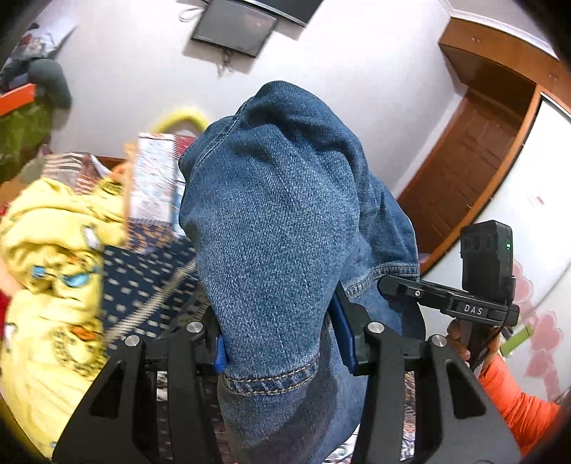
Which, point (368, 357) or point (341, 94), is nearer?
point (368, 357)

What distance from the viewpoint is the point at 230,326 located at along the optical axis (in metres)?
0.074

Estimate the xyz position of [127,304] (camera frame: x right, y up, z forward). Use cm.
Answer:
(-23.8, -11.1, 25.4)

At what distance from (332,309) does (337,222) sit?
4.1cm

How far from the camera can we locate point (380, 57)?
1025 millimetres

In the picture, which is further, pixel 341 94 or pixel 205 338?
pixel 341 94

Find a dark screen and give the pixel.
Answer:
(235, 28)

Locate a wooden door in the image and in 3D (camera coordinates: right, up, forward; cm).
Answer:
[464, 171], at (159.0, 53.1, 142.0)

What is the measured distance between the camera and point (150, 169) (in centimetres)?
38.3

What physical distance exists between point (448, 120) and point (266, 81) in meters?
1.815

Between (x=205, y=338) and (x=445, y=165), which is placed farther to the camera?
(x=445, y=165)

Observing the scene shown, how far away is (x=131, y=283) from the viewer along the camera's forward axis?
281 mm

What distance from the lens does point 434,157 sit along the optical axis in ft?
5.609

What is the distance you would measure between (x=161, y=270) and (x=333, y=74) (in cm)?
137.2

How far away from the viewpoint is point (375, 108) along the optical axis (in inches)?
52.49

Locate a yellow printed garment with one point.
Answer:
(46,271)

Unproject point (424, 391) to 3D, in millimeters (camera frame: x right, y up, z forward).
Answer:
(47, -54, 48)

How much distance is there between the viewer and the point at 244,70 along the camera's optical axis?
3.086ft

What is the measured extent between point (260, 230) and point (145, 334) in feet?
0.966

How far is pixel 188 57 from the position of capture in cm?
77.5
